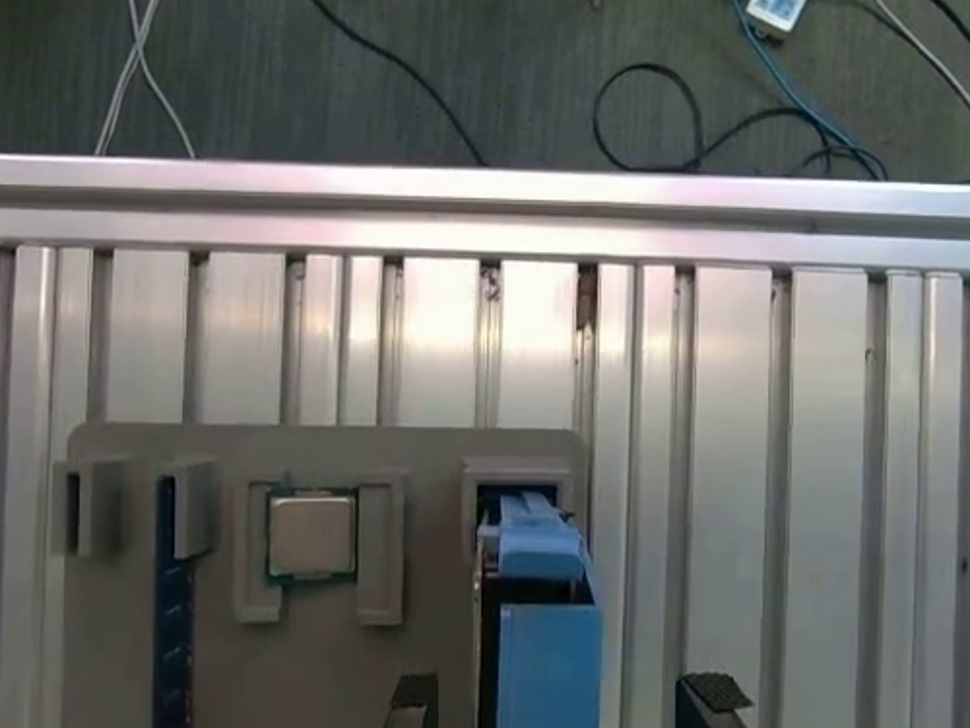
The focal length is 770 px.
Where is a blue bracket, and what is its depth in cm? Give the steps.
Location: (548, 641)
Opposite edges: (498, 616), (599, 612)
Size in pixels = sqrt((599 - 498)^2 + (616 - 612)^2) = 101 px
Real size ≈ 2.0 cm
Distance from the camera = focal length * real size / size in pixels = 770 * 2.0 / 101 = 15.2 cm
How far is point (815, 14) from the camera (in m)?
1.170
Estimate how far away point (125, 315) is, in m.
0.315
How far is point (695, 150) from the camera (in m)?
1.168
